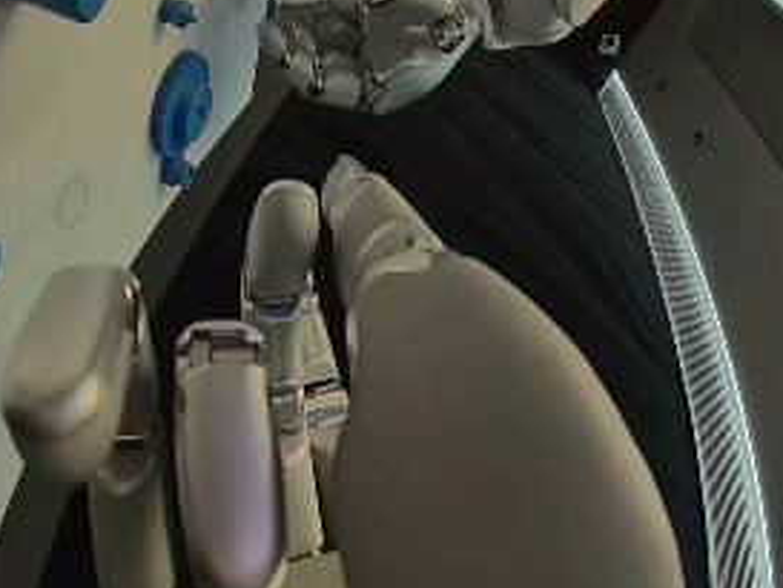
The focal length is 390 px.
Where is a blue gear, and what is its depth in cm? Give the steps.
Pixel: (182, 104)
Opposite edges: (163, 181), (195, 53)
Span in the image = √((195 - 163)² + (181 - 53)²) = 132 px
Physical span ≈ 7.8 cm
Depth = focal length · physical span / span in the image = 390 · 7.8 / 132 = 23.0 cm
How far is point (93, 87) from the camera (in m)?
0.14
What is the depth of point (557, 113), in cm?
167.0
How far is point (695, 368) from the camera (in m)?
1.26
